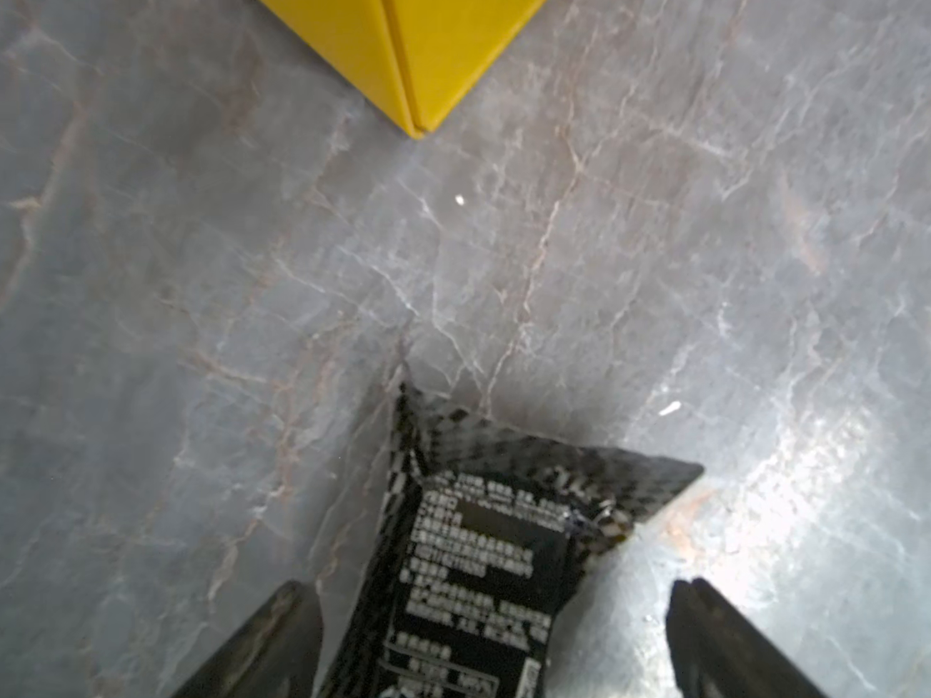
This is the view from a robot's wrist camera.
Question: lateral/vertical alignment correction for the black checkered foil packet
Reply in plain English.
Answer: 0.003 metres to the right and 0.012 metres up to line up with the black checkered foil packet.

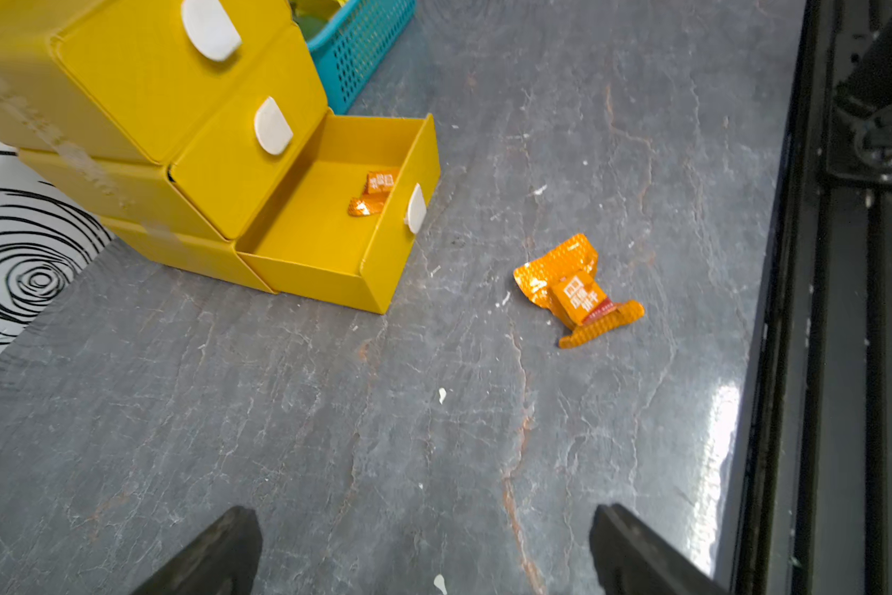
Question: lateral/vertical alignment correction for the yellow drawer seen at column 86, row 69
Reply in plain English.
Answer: 0.189 metres to the left and 0.114 metres up to line up with the yellow drawer seen at column 86, row 69.

